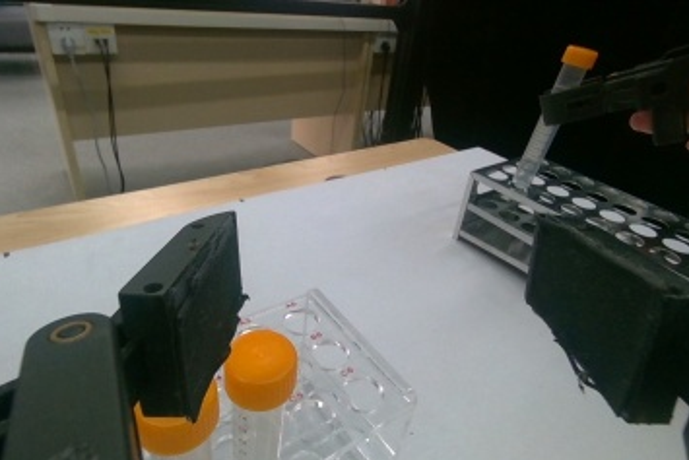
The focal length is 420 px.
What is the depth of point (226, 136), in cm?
238.9
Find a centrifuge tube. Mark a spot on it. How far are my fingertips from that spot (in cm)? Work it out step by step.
Where the fingertips would meet: pixel (379, 256), depth ≈ 11.2 cm
Centrifuge tube: pixel (262, 361), depth ≈ 11.6 cm
Forward = object depth - fingertip depth = 11.6 - 11.2 = 0.4 cm
Right of the fingertips ≈ -3.2 cm
Down from the fingertips ≈ 2.9 cm
Straight-line distance = √(forward² + right² + down²) = √(0.4² + (-3.2)² + 2.9²) = 4.3 cm
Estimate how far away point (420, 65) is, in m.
1.48
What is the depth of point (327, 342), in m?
0.19
